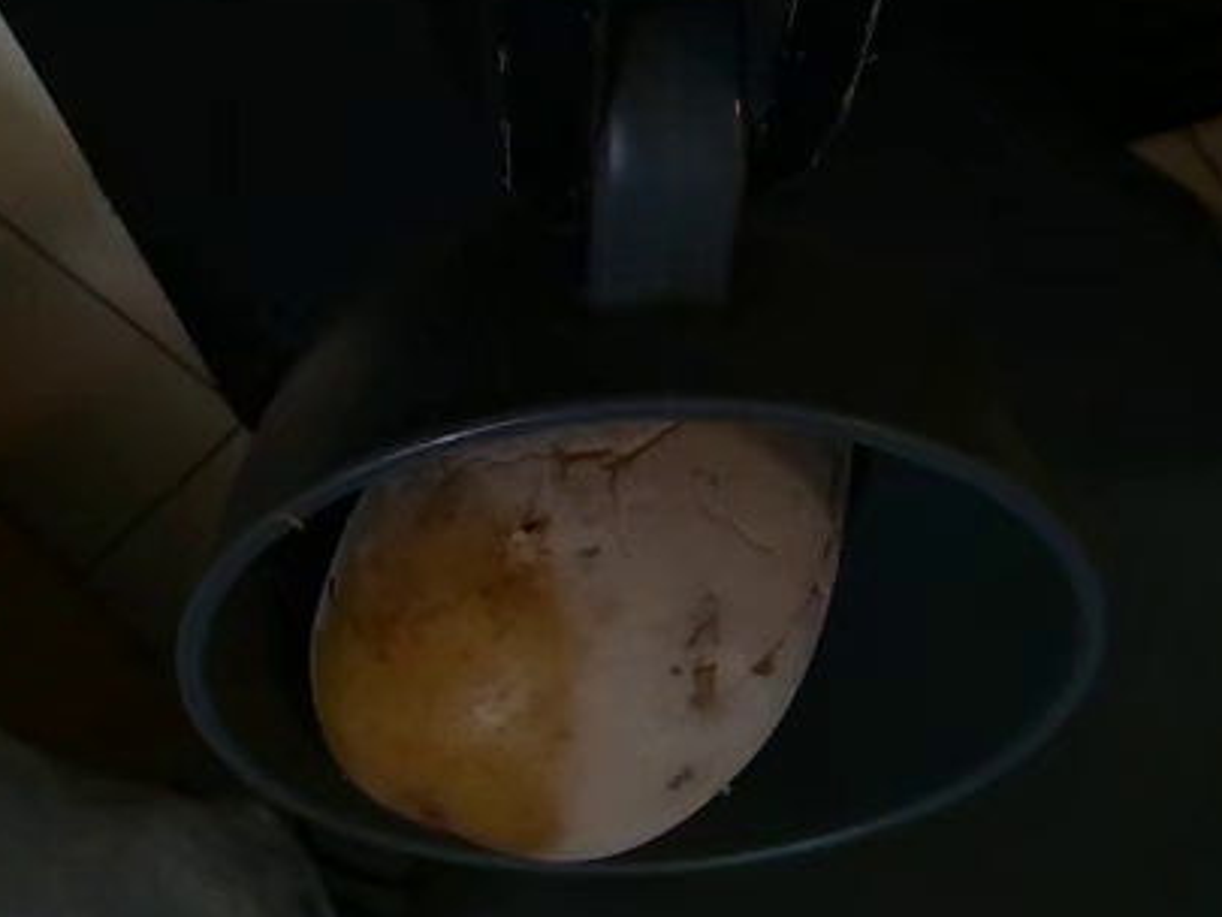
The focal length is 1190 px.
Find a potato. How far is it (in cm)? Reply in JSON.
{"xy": [571, 619], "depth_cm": 10.7}
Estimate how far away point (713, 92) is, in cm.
7.1
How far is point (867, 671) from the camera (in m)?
0.15
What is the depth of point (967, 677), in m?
0.13
